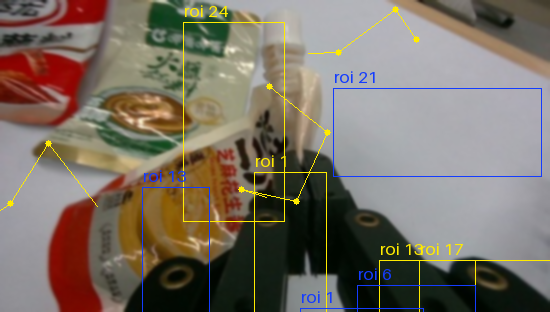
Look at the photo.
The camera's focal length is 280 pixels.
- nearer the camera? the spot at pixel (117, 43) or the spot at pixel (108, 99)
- The spot at pixel (108, 99).
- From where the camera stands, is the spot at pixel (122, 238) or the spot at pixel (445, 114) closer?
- The spot at pixel (122, 238).
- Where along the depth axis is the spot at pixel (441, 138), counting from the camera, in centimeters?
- 24.0cm.
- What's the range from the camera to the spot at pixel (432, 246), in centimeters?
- 18.4cm.
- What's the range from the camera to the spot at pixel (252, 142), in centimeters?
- 13.5cm.
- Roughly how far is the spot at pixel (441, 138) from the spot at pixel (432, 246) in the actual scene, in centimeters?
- 10.1cm.
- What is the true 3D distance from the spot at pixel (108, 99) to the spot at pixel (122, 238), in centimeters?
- 11.6cm.
